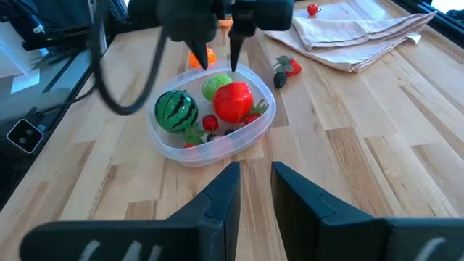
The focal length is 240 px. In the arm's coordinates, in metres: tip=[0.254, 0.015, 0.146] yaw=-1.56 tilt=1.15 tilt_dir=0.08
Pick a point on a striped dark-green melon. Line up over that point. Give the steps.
Striped dark-green melon: pixel (176, 109)
Spot straight below the gripper: below the picture
Offset right in the picture ≈ -0.104 m
Offset up in the picture ≈ 0.171 m
Picture right, in the arm's axes = (cos(yaw), sin(yaw)) = (cos(-1.56), sin(-1.56)) = (0.011, -1.000)
Picture up, in the arm's axes = (-sin(yaw), cos(yaw)) = (1.000, 0.011)
Move = offset right × picture right + offset up × picture up = -0.104 × (0.011, -1.000) + 0.171 × (1.000, 0.011) = (0.170, 0.106) m
Goal = tip + move = (0.254, 0.015) + (0.170, 0.106) = (0.424, 0.121) m
Distance to move = √(0.170² + 0.106²) = 0.200 m
Lined up to begin with (within 0.02 m)? 0.200 ≥ 0.02, so no
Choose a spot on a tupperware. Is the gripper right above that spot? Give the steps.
Tupperware: pixel (210, 119)
Spot straight below the gripper: below the picture
Offset right in the picture ≈ -0.067 m
Offset up in the picture ≈ 0.177 m
Picture right, in the arm's axes = (cos(yaw), sin(yaw)) = (cos(-1.56), sin(-1.56)) = (0.011, -1.000)
Picture up, in the arm's axes = (-sin(yaw), cos(yaw)) = (1.000, 0.011)
Move = offset right × picture right + offset up × picture up = -0.067 × (0.011, -1.000) + 0.177 × (1.000, 0.011) = (0.176, 0.069) m
Goal = tip + move = (0.254, 0.015) + (0.176, 0.069) = (0.430, 0.084) m
Distance to move = √(0.176² + 0.069²) = 0.189 m
Lined up (within 0.02 m)? 0.189 ≥ 0.02, so no
